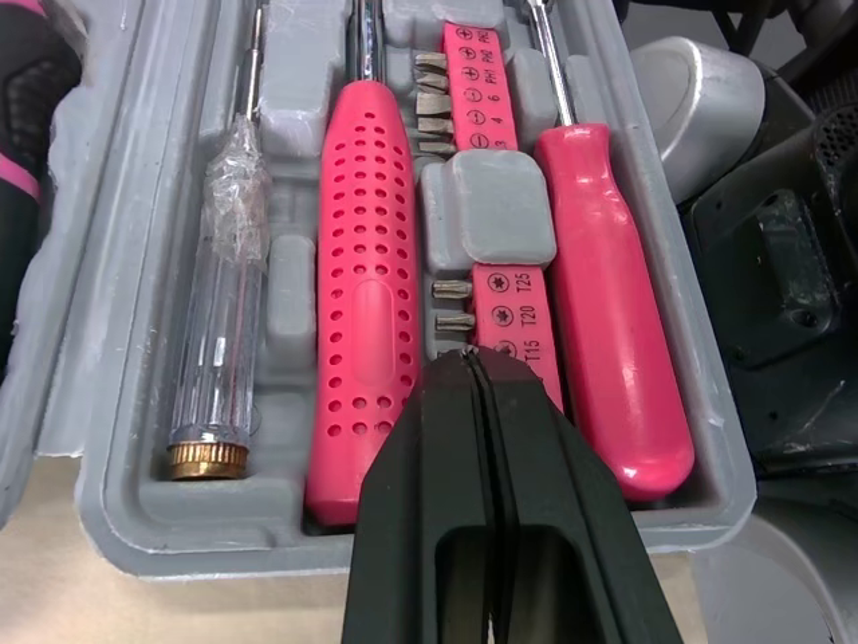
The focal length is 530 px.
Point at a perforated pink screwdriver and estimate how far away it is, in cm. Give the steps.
Position in the image: (365, 295)
Edges: (318, 260), (415, 265)
Apparent span = √((415 − 318)² + (265 − 260)²) = 97 px
True span ≈ 1.9 cm
Distance from the camera = focal length × true span ÷ apparent span = 530 × 1.9 ÷ 97 = 10.4 cm
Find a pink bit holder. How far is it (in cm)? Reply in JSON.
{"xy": [481, 101], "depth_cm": 12.5}
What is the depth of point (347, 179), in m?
0.11
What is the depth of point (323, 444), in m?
0.09
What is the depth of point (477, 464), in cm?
6.4
